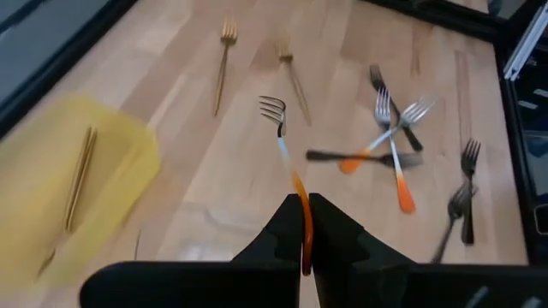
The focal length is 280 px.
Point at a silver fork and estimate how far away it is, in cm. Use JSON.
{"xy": [383, 97], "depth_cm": 47.6}
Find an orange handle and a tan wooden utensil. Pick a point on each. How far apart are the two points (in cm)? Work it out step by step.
Orange handle: pixel (404, 193), depth ≈ 39.6 cm
Tan wooden utensil: pixel (229, 37), depth ≈ 49.2 cm
Gap in the image plane ≈ 37.8 cm
Depth gap = 49.2 - 39.6 = 9.6 cm
Distance = √(gap in the image plane² + depth gap²) = √(37.8² + 9.6²) = 39.0 cm
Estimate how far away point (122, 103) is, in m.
0.40
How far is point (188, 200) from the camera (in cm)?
34.7
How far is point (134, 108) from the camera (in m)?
0.40
